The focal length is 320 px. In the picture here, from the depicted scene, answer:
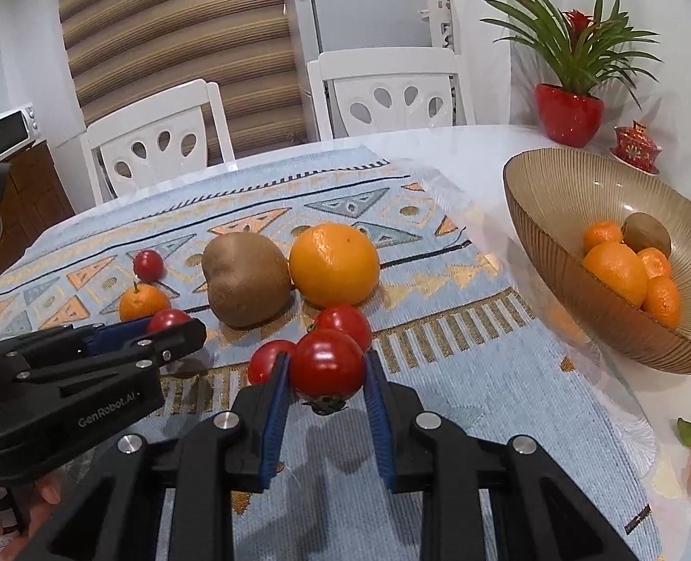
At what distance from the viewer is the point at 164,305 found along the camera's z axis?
195 millimetres

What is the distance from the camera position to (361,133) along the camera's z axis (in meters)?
0.630

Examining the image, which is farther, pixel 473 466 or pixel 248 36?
pixel 248 36

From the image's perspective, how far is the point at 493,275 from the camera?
0.211 metres

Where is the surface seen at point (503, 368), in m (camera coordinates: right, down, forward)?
(0.087, 0.048, 0.157)

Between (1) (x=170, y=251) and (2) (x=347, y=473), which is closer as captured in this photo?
(2) (x=347, y=473)

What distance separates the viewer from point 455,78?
609mm

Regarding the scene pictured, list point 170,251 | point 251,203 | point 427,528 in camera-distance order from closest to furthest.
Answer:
point 427,528
point 170,251
point 251,203

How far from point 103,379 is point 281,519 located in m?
0.094

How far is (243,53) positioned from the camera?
1316mm

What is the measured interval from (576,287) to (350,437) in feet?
0.455

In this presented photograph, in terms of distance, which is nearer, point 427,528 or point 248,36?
point 427,528

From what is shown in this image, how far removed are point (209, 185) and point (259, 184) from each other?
10.1 centimetres

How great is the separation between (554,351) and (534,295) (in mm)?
54

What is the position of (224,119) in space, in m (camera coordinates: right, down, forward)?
(-0.261, -0.354, 0.605)

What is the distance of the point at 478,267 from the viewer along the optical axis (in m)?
0.219

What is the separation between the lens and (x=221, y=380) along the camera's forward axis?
6.80 inches

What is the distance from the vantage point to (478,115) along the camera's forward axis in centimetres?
70.5

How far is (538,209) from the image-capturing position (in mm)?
252

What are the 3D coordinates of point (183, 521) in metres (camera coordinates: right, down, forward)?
(-0.031, 0.047, 0.043)

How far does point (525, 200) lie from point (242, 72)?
5.530 feet

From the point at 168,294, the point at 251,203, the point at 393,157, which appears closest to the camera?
the point at 168,294

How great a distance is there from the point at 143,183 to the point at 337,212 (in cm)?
57.3
